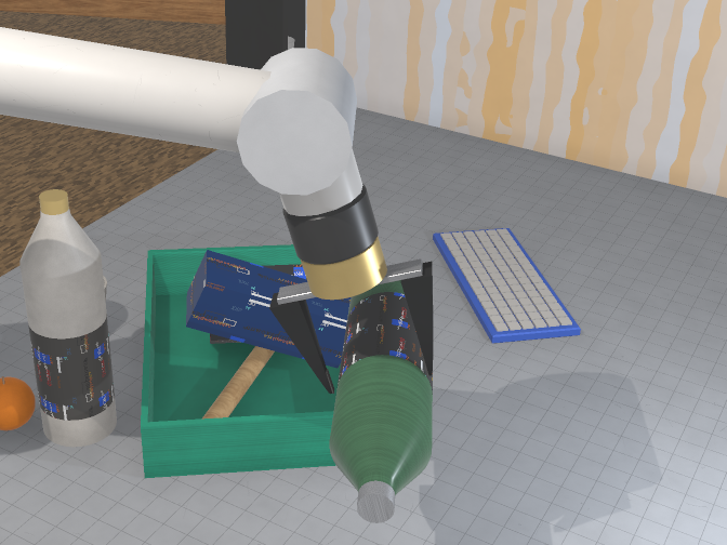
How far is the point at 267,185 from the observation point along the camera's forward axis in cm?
83.9

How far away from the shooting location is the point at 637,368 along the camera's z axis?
145.3 cm

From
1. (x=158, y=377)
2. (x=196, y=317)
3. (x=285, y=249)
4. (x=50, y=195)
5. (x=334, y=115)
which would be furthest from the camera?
(x=285, y=249)

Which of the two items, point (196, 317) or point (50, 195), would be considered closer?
point (50, 195)

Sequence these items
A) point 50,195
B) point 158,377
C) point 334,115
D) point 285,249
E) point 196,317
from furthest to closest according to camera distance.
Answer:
point 285,249 > point 158,377 > point 196,317 > point 50,195 > point 334,115

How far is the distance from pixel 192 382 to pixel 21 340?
0.259m

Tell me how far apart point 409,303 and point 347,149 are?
0.167m

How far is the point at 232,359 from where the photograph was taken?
56.10 inches

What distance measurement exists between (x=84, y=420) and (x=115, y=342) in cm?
22.0

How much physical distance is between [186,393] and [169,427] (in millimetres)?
169

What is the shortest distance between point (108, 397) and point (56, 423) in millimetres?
66

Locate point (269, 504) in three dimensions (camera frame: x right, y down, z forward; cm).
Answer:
(-10.5, 25.9, 119.5)

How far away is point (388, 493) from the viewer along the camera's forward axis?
84.8 centimetres

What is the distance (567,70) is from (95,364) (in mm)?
1110

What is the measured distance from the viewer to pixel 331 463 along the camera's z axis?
1.253 m

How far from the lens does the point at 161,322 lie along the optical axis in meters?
1.493

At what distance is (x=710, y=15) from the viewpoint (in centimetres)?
179.7

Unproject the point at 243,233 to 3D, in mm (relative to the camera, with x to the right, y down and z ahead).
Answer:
(-194, -64, 1734)

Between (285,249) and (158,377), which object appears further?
(285,249)

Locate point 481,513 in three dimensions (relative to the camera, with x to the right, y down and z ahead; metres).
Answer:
(0.132, 0.269, 1.198)

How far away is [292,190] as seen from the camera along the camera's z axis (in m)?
0.841

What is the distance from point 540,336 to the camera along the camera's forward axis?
1.500 meters

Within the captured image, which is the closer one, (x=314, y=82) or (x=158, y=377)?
(x=314, y=82)
